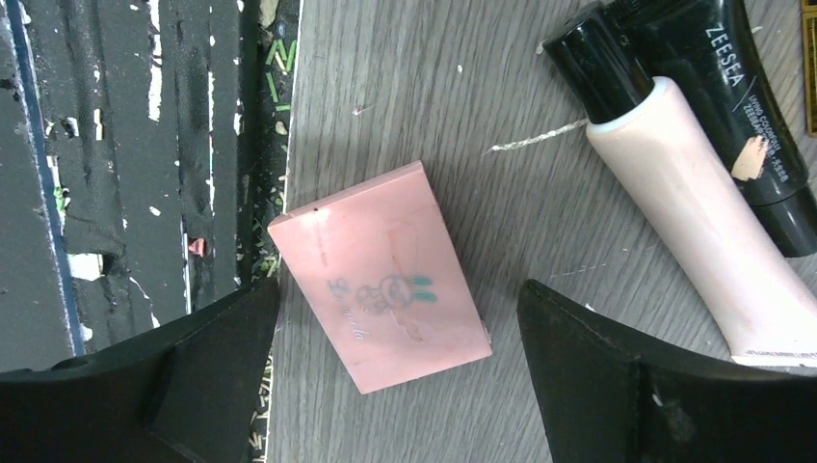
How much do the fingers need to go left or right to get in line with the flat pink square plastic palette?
Should be 4 millimetres to the left.
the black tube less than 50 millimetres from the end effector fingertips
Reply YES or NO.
NO
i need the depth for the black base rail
Maybe 130 millimetres.
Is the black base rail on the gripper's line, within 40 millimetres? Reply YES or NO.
NO
